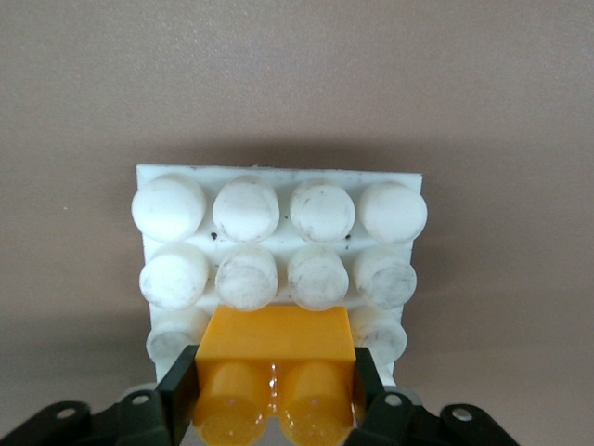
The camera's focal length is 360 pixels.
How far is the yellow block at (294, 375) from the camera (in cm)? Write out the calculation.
Actual span ≈ 5.8 cm
Opposite edges: (199, 374), (352, 376)
Apparent span = sqrt((352 - 199)^2 + (376 - 374)^2) = 153 px
Depth = focal length * actual span / apparent span = 360 * 5.8 / 153 = 13.6 cm
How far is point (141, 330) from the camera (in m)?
0.189
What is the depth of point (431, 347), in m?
0.210
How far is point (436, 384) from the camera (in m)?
0.219
